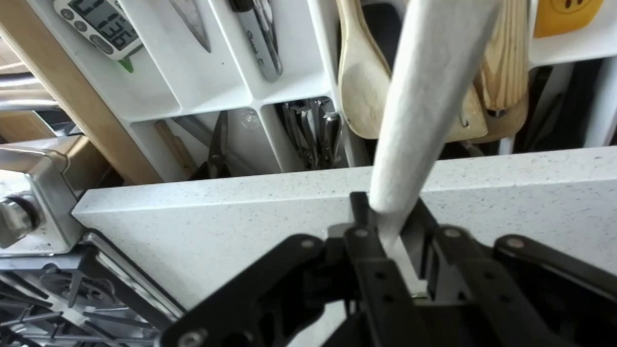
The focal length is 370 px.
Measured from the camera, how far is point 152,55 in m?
0.407

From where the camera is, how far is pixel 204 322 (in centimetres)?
8.7

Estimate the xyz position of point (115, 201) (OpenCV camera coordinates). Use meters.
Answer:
(-0.228, 0.033, 0.444)

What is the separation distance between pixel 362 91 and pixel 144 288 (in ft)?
1.366

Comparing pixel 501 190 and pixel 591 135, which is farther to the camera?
pixel 591 135

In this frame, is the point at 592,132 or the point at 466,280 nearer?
the point at 466,280

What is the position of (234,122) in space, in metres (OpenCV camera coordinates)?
(-0.098, -0.067, 0.497)

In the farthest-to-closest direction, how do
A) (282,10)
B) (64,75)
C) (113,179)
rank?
1. (113,179)
2. (64,75)
3. (282,10)

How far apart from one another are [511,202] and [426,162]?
0.250 meters

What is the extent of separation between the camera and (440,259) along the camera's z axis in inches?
4.64

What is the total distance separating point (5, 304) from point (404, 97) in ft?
2.428

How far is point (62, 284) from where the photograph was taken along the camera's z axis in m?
0.521

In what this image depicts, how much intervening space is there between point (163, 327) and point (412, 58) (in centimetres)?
61.0

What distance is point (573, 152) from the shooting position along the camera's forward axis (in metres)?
0.319

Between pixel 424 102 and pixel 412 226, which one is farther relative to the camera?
pixel 412 226

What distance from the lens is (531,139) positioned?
17.90 inches

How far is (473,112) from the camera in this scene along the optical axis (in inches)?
14.73

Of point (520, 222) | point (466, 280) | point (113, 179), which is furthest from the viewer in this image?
point (113, 179)

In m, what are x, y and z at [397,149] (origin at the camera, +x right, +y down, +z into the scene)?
(0.030, -0.008, 0.125)

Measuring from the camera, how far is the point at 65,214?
44.8 cm

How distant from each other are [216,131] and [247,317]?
435 mm

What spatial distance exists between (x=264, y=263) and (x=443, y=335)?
5.2cm

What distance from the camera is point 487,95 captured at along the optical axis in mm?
367
